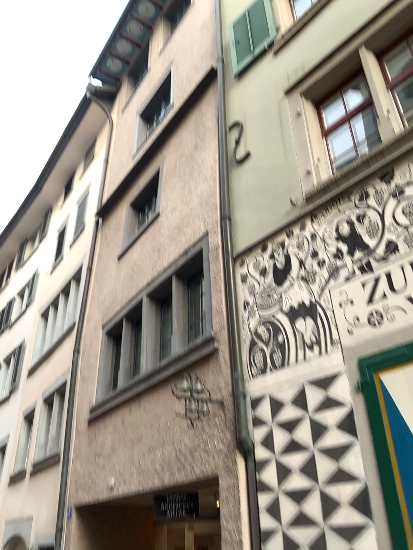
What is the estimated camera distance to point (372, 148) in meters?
4.15

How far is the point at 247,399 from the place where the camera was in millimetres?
4270

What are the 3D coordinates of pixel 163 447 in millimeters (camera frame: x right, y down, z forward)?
(-476, 1881, 4996)

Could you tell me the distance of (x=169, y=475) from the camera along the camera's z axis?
4.88 m

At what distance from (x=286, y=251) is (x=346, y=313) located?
974 mm

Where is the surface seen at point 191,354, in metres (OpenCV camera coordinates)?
(-0.16, 0.80, 4.53)

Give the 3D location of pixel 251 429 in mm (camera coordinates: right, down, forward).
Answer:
(397, 1399, 4125)

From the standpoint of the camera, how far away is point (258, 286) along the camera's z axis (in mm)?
4633

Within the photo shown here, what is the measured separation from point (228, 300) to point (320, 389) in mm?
1490

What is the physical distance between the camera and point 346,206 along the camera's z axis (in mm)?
4102

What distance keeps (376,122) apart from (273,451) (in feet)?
10.4

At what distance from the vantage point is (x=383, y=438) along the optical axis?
3199 millimetres

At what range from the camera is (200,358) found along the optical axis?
4.55 meters

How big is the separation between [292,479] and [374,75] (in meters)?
3.83

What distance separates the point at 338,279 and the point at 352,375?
0.83 m

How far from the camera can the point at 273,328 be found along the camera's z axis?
14.1 ft

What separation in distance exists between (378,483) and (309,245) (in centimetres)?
205

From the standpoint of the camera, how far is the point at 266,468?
12.8ft
